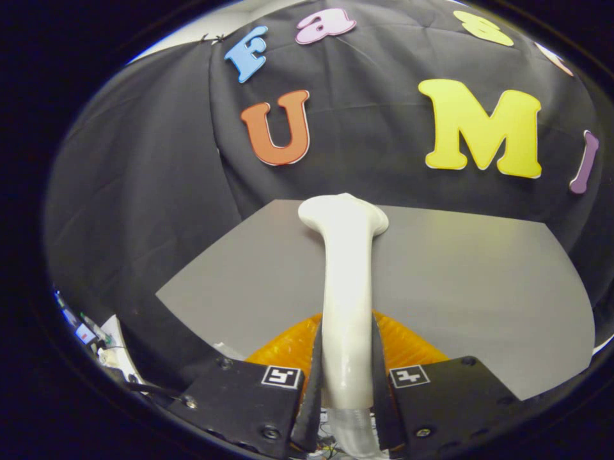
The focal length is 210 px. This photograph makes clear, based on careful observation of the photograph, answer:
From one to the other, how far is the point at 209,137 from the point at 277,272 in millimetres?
783

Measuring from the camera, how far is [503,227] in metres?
0.203

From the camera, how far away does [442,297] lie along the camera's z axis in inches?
5.68

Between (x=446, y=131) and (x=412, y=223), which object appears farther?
(x=446, y=131)

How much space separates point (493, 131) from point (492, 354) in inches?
22.87

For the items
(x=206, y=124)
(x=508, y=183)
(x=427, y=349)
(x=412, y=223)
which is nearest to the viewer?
(x=427, y=349)

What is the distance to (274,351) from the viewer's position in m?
0.090

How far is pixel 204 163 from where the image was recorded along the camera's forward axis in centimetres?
72.5

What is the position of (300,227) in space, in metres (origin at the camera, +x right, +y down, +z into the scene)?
(-0.009, -0.004, 0.309)

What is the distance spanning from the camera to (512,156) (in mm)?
294

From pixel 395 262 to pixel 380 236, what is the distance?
5.7cm

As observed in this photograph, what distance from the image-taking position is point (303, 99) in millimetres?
524

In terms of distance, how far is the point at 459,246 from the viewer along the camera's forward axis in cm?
19.6

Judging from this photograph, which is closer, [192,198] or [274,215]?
[274,215]

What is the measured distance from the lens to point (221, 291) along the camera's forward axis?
0.704ft

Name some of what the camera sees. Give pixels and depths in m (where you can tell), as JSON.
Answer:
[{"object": "grey counter", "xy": [480, 281], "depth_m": 0.143}, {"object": "garment steamer", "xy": [345, 287]}]

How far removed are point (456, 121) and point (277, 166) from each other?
1.988 ft

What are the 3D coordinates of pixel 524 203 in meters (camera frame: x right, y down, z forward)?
(0.627, -0.099, 0.338)
